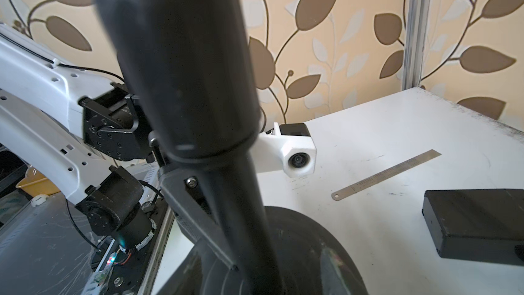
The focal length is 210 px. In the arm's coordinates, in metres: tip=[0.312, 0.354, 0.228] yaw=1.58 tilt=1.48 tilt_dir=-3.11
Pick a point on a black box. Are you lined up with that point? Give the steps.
Black box: pixel (489, 225)
Spot straight below the gripper: below the image
Error right in the image ~ 0.230 m
Error up in the image ~ 0.103 m
Image right, in the arm's axes = (cos(yaw), sin(yaw)) = (cos(1.58), sin(1.58)) = (-0.009, 1.000)
Image up, in the arm's axes = (-sin(yaw), cos(yaw)) = (-1.000, -0.009)
Move = error right * image right + error up * image up = 0.230 * (-0.009, 1.000) + 0.103 * (-1.000, -0.009) = (-0.105, 0.229) m
Target = tip + move = (0.312, 0.354) + (-0.105, 0.229) = (0.207, 0.583) m
Length of the move = sqrt((-0.105)**2 + 0.229**2) = 0.252 m
Lined up (within 0.02 m)? 0.252 >= 0.02, so no
